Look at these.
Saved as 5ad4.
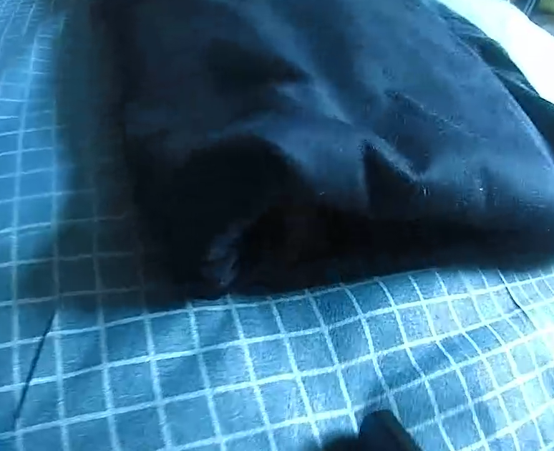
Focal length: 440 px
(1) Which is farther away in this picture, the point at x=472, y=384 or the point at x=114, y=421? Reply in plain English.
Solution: That would be the point at x=472, y=384.
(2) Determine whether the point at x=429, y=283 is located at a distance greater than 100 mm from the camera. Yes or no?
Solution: Yes
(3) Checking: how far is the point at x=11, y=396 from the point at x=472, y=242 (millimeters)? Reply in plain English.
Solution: Straight line: 176 mm.
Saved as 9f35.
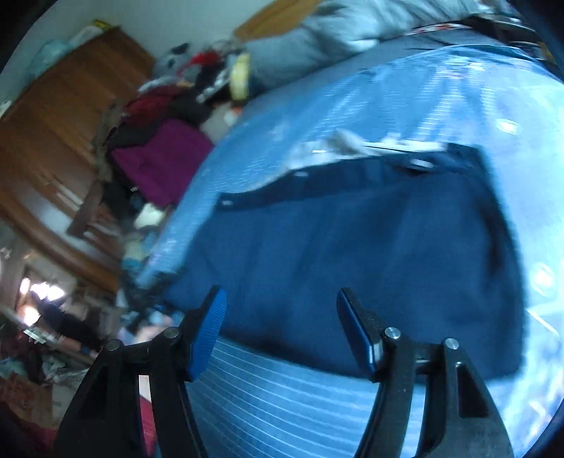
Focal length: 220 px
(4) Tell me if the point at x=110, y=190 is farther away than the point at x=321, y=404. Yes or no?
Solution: Yes
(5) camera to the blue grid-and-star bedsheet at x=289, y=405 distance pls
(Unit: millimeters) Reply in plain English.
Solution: Roughly 164 mm from the viewpoint.
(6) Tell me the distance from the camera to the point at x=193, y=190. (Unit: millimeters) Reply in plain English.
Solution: Estimated at 787 mm.
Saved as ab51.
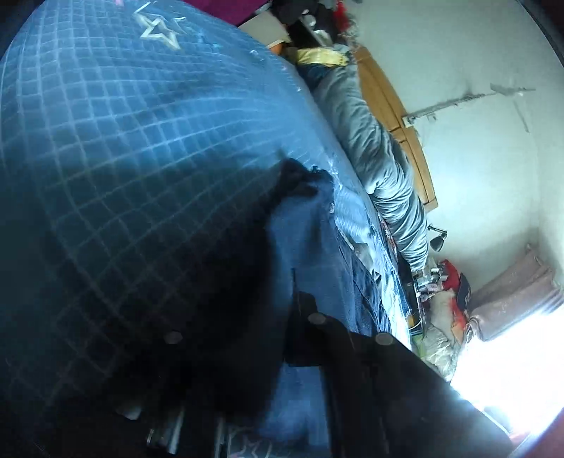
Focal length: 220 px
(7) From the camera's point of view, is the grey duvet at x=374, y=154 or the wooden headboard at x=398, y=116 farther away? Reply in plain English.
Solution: The more distant is the wooden headboard.
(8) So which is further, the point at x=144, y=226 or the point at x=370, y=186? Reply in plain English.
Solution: The farther one is the point at x=370, y=186.
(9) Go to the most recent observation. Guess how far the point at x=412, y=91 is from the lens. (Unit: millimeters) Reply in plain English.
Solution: 1215 mm.
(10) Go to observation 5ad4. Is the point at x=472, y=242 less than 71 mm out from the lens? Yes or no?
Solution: No
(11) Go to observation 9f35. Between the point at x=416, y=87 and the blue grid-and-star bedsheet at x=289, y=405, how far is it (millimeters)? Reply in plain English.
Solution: The distance is about 634 mm.
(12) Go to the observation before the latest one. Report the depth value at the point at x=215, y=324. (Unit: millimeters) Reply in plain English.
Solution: Somewhere near 94 mm.
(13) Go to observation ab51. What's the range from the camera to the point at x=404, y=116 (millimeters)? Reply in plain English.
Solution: About 1306 mm.
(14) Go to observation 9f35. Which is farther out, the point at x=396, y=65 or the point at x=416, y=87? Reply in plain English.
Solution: That's the point at x=396, y=65.
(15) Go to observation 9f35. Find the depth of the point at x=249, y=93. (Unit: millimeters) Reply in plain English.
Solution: I'd say 1113 mm.
